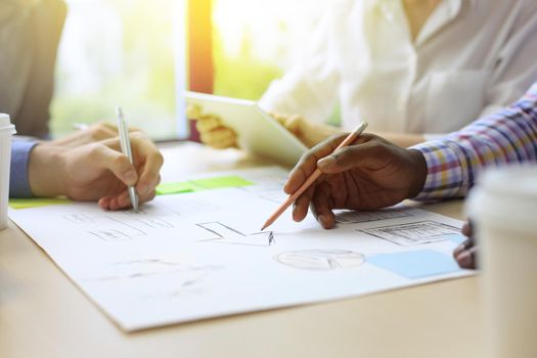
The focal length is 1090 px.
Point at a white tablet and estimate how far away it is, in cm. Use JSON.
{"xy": [252, 127], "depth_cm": 155.5}
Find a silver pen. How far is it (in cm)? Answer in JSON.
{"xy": [126, 151], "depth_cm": 128.1}
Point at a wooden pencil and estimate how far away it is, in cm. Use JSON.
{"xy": [312, 177], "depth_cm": 116.5}
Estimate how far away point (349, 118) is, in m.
1.975
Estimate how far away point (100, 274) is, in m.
1.004
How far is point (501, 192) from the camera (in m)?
0.735
